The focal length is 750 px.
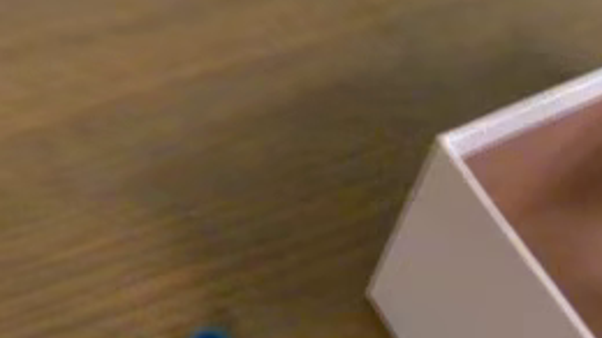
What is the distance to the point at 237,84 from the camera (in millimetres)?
322

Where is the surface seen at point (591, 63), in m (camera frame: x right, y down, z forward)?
(0.133, -0.048, 0.351)

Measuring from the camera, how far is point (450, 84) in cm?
33.4

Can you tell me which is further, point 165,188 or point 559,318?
point 165,188

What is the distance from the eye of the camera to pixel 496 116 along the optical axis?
7.93 inches

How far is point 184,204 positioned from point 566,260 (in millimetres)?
146

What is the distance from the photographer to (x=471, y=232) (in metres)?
0.195

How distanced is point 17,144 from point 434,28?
19.2 cm

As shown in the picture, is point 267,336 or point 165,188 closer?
point 267,336

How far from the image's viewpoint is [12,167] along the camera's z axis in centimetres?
28.7

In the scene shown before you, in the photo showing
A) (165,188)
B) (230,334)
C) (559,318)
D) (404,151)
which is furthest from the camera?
(404,151)

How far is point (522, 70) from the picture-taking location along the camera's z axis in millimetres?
344

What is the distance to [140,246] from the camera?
274 millimetres

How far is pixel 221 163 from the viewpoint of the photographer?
0.979ft

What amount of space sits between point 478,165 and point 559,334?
57mm

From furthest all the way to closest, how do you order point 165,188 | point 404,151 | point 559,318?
point 404,151, point 165,188, point 559,318

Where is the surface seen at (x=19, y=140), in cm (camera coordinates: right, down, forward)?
(-11.2, -1.1, 29.5)

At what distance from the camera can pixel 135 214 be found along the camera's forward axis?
281 millimetres

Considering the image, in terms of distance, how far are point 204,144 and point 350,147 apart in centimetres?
5.9

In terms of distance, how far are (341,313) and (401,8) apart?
16.1cm

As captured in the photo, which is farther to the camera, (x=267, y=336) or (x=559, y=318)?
(x=267, y=336)

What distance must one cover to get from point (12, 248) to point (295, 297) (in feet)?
0.340

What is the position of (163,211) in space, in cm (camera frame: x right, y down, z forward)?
(-5.3, 1.6, 28.3)
